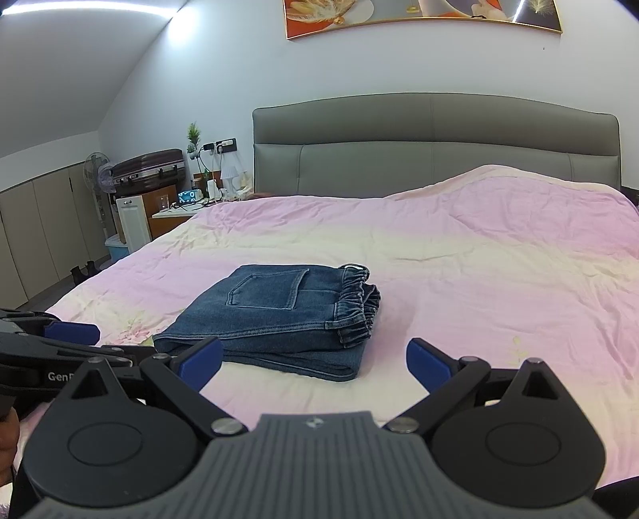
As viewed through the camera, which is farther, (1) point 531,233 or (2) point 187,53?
(2) point 187,53

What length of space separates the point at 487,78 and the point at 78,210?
12.086ft

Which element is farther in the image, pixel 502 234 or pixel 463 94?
pixel 463 94

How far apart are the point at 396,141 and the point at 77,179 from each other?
319.4 cm

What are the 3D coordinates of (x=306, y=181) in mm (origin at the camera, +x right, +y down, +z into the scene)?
(-38, -436, 1409)

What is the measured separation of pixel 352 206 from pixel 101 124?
126.50 inches

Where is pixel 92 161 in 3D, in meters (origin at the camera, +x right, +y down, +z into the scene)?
(-2.290, -1.141, 2.306)

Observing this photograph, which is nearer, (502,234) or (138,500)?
(138,500)

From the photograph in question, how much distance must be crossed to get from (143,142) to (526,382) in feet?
9.608

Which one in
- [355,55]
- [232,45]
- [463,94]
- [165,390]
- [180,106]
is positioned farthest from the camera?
[180,106]

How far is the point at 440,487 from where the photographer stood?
38 millimetres

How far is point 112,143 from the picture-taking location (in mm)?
2430

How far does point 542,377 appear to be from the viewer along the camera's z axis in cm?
6.9

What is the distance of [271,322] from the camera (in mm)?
448

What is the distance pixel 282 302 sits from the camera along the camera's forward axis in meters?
0.515

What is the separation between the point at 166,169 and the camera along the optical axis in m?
1.896

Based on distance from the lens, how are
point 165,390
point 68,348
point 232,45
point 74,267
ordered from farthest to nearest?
point 74,267 → point 232,45 → point 68,348 → point 165,390

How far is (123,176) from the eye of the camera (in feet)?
6.141

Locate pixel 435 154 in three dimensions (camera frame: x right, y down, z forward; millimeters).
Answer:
(505, -493, 1123)

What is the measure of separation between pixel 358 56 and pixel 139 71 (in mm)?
2046

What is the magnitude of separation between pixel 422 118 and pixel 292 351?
3.826ft

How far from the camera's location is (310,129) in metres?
1.396

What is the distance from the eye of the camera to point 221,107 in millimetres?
1727
